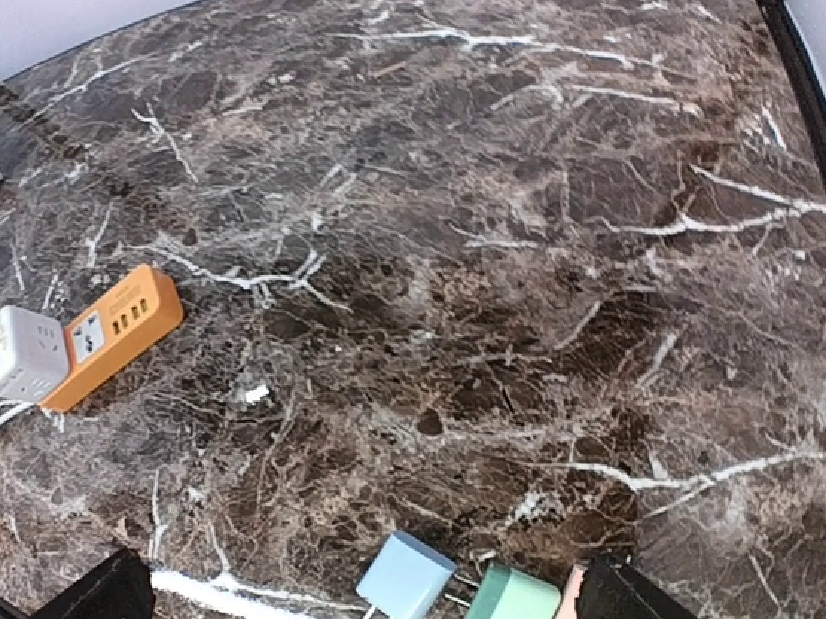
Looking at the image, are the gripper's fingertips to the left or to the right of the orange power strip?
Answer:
right
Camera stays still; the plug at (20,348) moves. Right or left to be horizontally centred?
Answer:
right
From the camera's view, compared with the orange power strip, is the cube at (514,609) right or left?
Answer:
right
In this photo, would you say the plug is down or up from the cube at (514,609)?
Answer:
up
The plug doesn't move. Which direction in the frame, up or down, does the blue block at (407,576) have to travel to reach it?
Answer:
up
